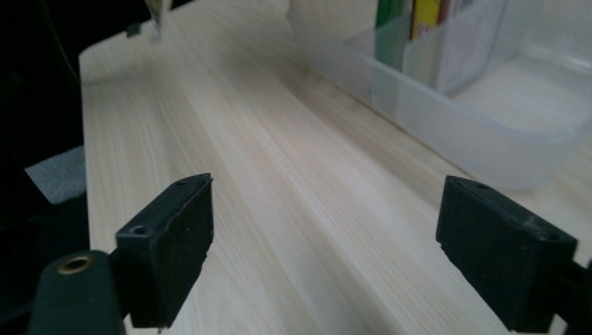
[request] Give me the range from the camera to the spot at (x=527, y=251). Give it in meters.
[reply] 0.064m
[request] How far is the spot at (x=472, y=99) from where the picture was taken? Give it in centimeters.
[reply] 21.5cm
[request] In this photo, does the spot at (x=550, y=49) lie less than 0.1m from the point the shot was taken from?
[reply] no
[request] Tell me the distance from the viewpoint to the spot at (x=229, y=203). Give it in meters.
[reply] 0.204m
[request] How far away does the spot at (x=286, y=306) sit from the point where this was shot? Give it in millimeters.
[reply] 152mm
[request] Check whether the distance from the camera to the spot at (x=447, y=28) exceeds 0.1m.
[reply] yes
